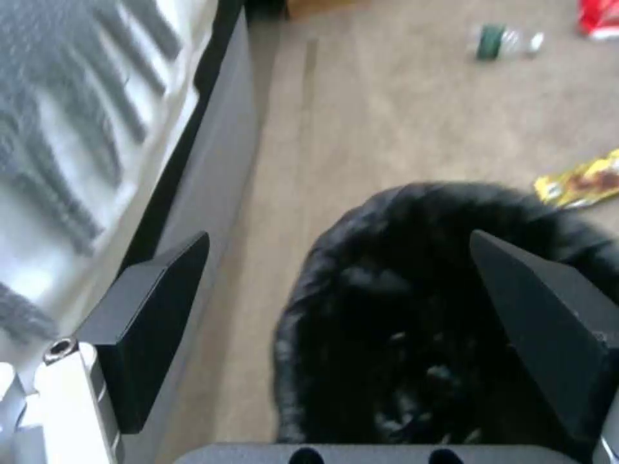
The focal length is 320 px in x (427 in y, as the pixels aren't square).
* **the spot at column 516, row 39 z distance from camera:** 86.0 centimeters
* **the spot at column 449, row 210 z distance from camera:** 28.0 centimeters
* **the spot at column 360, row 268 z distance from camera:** 29.6 centimeters
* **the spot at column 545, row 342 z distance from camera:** 8.6 centimeters
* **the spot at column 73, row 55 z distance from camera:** 27.0 centimeters
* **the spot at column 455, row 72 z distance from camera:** 88.8 centimeters
